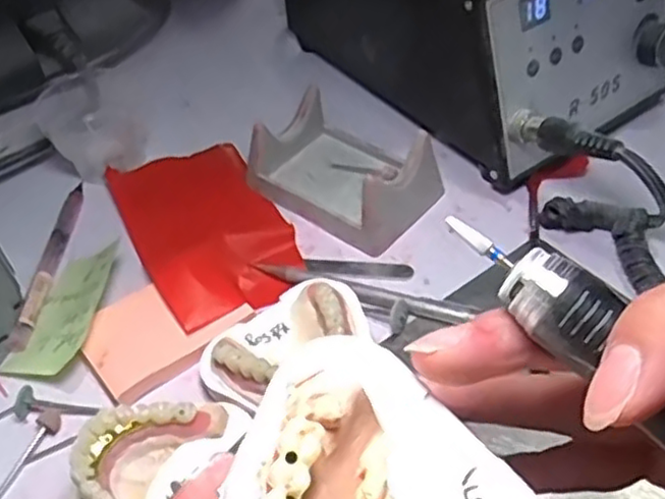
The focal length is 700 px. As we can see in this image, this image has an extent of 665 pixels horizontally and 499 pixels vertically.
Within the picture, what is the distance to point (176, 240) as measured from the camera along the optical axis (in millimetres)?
391

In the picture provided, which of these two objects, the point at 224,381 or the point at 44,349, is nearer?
the point at 224,381

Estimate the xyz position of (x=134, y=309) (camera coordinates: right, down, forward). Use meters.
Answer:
(-0.099, 0.030, 0.353)

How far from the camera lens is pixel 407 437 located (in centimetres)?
16.3

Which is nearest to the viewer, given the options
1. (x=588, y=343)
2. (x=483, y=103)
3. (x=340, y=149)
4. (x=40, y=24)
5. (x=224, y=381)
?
(x=588, y=343)

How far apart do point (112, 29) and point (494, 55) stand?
32.7cm

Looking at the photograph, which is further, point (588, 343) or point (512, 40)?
point (512, 40)

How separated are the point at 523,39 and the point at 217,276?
0.201 meters

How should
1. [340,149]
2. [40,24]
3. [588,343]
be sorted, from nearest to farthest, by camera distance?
[588,343] < [340,149] < [40,24]

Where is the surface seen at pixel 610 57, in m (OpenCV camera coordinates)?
(0.161, -0.111, 0.407)

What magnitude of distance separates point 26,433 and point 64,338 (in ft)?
0.156

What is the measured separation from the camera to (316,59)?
0.523 m

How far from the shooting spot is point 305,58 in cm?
53.1

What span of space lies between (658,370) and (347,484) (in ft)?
0.221

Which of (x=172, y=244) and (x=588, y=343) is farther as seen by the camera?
(x=172, y=244)

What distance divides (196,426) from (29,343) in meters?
0.114

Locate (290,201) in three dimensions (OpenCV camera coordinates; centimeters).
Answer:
(-2.4, -2.8, 40.5)

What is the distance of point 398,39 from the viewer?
41.7cm

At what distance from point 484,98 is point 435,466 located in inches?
10.12

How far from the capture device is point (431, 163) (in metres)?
0.389

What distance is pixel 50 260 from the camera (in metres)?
0.386

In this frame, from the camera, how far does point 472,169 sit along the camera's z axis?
1.378 feet

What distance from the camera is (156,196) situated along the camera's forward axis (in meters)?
0.418
